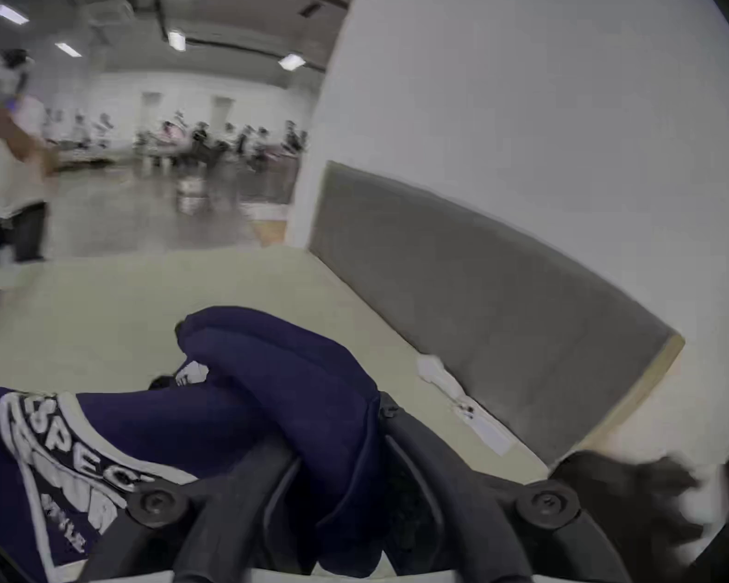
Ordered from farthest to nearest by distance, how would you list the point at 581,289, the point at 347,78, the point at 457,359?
the point at 347,78, the point at 457,359, the point at 581,289

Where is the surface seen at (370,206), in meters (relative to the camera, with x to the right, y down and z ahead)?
(0.019, -0.243, 0.730)

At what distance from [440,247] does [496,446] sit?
44.9cm

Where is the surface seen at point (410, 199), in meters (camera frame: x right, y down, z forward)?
(0.116, -0.230, 0.627)

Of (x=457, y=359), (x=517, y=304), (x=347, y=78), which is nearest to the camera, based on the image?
(x=517, y=304)

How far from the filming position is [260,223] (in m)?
2.67

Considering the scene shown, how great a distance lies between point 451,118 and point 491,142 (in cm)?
15.8

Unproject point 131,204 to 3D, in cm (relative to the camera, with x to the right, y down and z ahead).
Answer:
(-294.0, -109.6, 233.8)

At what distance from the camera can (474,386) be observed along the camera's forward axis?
541 millimetres

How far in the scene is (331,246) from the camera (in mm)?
895

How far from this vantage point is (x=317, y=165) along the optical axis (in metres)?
1.15

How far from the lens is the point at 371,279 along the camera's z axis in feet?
2.48

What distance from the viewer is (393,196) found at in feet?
2.18

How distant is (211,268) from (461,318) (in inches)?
28.22

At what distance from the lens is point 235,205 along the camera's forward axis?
3.13 metres

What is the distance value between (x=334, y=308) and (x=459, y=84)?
74.1 cm

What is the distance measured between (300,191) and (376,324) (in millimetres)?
929

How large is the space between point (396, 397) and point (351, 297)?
0.39 meters

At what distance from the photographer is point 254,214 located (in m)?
2.94

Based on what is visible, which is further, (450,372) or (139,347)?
(450,372)

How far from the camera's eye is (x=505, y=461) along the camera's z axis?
408 mm

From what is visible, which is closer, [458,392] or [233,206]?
[458,392]

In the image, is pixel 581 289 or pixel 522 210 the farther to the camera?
pixel 522 210
